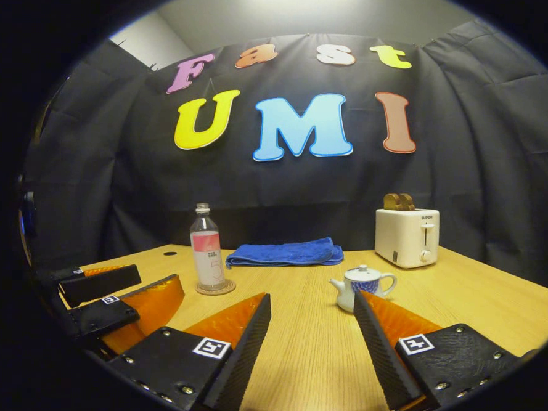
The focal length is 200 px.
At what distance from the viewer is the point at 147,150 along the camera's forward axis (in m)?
0.748

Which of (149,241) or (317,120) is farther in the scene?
(149,241)

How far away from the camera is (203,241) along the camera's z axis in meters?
0.352

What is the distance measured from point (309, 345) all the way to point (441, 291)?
0.929 ft

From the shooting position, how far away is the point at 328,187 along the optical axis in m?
0.649

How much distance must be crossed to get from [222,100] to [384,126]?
684mm

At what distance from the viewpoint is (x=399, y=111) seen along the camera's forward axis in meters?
0.603

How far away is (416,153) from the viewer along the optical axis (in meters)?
0.594

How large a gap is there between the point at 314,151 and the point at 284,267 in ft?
1.455

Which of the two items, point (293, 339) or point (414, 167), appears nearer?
point (293, 339)

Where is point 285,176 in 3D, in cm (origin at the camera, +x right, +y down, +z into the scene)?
(3.7, -11.4, 67.4)

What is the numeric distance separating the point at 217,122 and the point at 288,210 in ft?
1.595

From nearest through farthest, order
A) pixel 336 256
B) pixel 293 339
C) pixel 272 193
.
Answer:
1. pixel 293 339
2. pixel 336 256
3. pixel 272 193

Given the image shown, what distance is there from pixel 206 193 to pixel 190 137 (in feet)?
0.902

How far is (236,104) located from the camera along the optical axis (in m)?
0.719

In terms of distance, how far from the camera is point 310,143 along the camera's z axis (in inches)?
26.00

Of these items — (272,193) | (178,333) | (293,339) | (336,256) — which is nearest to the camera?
(178,333)

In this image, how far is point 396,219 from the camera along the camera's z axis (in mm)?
432

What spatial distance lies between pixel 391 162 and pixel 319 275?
0.523m

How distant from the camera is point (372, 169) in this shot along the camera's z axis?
2.041 ft

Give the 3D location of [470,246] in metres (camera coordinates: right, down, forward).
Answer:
(0.730, 0.177, 0.447)

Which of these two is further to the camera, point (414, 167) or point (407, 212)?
point (414, 167)

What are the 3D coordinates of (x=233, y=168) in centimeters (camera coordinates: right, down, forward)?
(-15.3, -15.3, 70.6)
